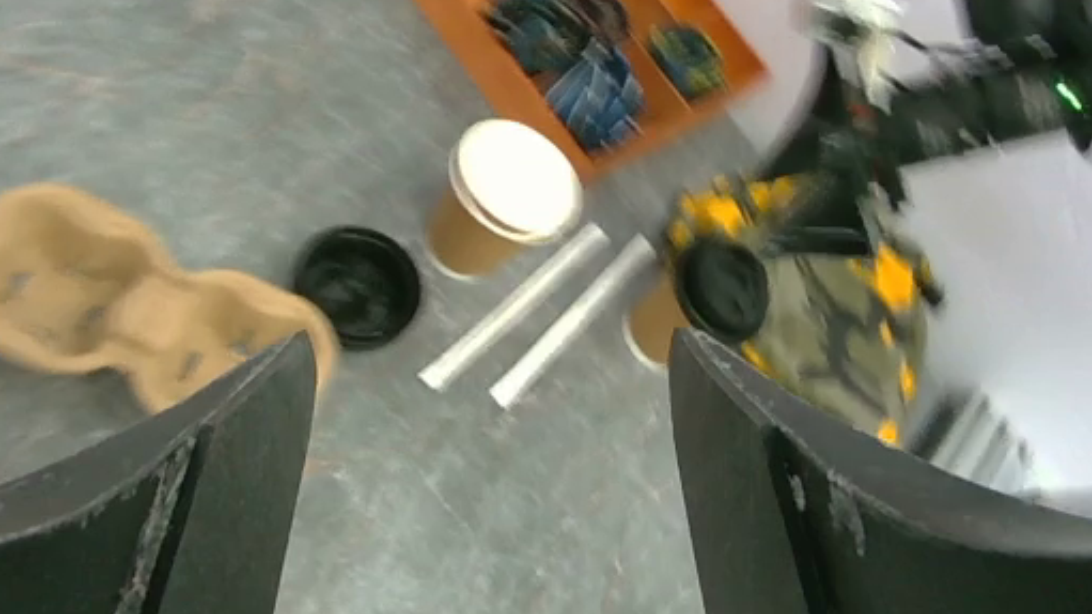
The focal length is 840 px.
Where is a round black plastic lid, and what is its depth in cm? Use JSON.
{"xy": [353, 272], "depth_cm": 59.0}
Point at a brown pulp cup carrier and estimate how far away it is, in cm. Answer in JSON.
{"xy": [54, 283], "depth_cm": 50.2}
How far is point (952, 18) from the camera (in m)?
0.80
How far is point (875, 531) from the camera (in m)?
0.07
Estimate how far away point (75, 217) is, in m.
0.49
